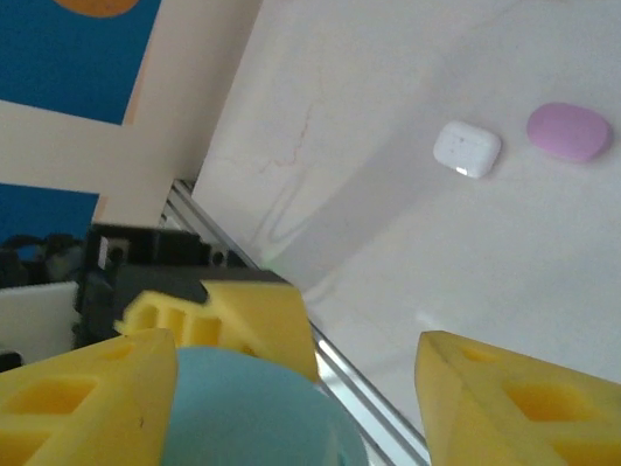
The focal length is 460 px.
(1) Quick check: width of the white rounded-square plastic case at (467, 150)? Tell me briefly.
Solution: roughly 5 cm
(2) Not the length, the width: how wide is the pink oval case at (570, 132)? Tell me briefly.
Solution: Somewhere near 4 cm.
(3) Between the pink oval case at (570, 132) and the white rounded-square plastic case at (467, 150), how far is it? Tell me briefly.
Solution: My estimate is 9 cm.
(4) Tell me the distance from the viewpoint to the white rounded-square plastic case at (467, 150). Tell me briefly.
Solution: That's 42 cm.
